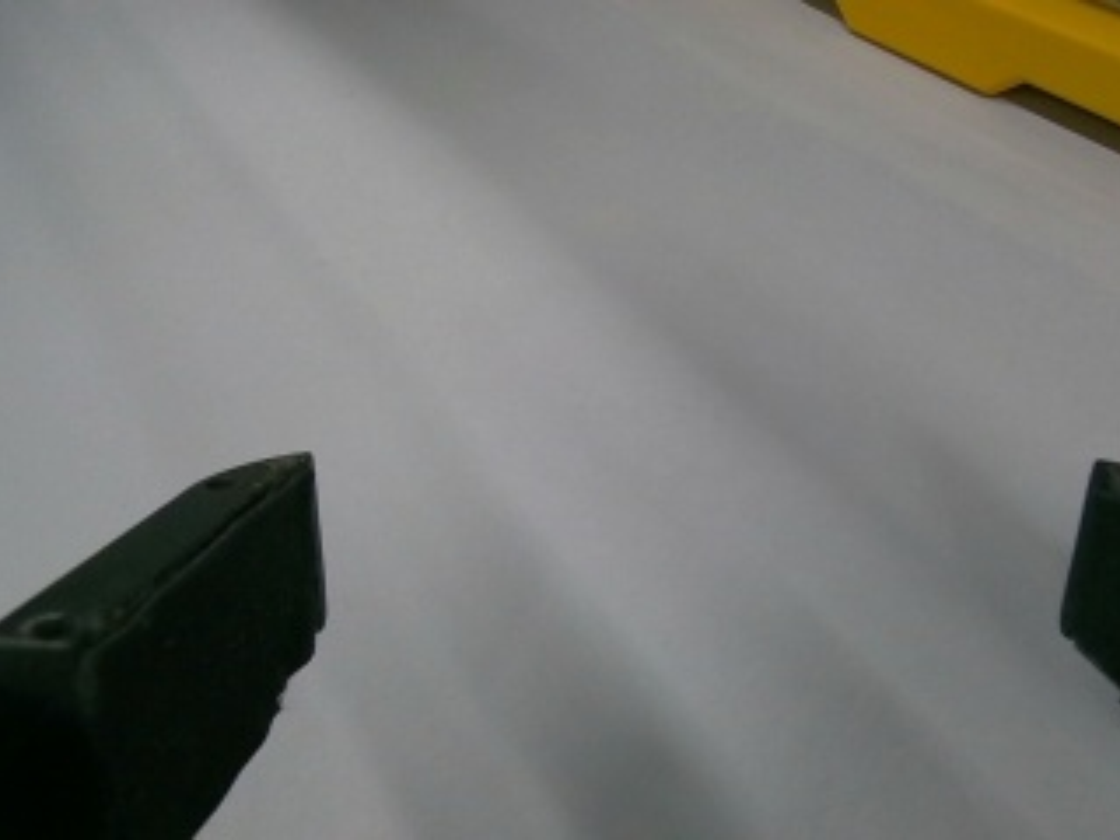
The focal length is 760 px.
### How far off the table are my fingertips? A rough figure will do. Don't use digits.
four centimetres

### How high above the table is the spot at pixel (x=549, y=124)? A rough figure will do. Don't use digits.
zero centimetres

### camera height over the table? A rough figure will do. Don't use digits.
fourteen centimetres

